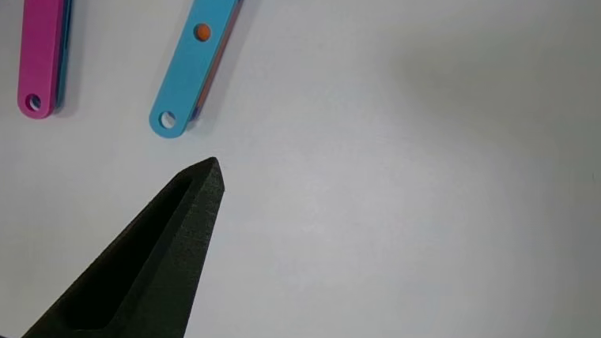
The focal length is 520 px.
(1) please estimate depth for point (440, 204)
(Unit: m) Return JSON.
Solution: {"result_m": 0.275}
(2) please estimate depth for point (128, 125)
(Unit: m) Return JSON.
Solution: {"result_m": 0.313}
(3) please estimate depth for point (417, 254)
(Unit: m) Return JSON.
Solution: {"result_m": 0.282}
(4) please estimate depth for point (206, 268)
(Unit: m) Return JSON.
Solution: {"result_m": 0.315}
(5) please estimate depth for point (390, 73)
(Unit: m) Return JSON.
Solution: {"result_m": 0.271}
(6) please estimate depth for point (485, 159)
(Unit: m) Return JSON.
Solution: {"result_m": 0.265}
